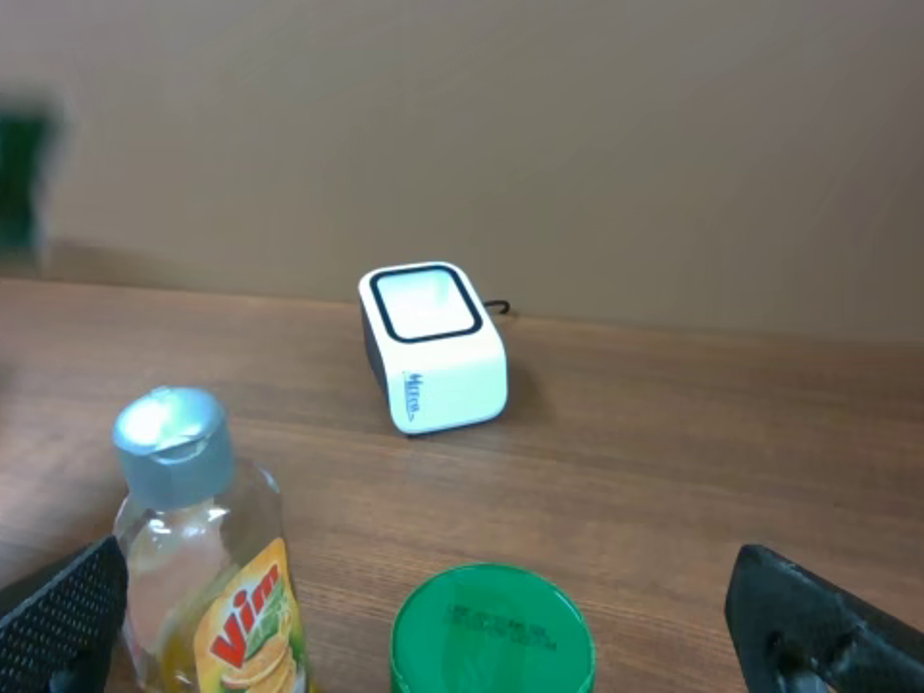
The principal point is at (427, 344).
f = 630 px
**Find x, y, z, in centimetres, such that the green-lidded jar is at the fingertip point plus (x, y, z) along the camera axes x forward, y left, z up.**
(10.8, -2.1, -6.0)

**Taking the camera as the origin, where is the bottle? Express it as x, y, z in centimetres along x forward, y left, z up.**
(19.2, 6.6, -9.0)

